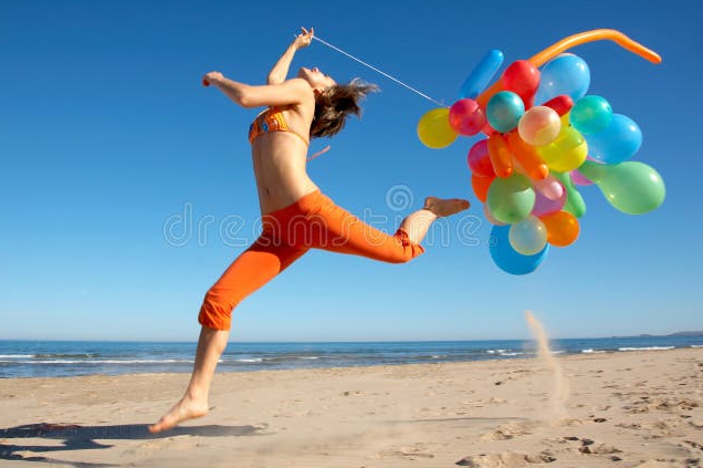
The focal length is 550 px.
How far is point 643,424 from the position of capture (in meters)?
3.69

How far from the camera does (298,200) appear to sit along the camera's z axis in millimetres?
3037

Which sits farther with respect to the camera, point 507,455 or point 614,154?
point 614,154

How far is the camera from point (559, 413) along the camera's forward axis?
14.2 ft

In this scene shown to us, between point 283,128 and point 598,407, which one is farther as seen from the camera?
point 598,407

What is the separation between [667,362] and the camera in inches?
388

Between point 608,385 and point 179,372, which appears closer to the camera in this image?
point 608,385

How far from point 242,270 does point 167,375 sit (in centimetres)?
952

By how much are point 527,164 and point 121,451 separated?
3.22 meters

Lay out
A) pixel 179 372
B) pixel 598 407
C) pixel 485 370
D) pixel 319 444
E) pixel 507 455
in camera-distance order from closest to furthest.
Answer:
pixel 507 455 < pixel 319 444 < pixel 598 407 < pixel 485 370 < pixel 179 372

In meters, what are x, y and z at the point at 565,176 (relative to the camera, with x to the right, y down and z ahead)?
(1.58, -0.43, 4.12)

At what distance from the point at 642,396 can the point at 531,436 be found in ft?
7.03

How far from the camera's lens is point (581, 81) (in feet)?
13.0

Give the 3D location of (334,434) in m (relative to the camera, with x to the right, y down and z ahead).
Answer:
(-0.12, 1.40, 3.91)

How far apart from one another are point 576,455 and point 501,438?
0.59 meters

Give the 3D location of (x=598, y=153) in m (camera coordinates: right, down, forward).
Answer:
(1.73, -0.57, 3.90)

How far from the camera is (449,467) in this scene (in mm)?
2844

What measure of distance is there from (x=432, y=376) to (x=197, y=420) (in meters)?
5.56

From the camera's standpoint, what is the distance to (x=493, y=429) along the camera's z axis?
12.4ft

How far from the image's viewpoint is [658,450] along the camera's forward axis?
2.97 m

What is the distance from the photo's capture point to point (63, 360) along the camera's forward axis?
1881 cm

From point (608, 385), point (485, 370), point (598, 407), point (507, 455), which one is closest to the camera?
point (507, 455)

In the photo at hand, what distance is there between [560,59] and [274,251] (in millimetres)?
2518
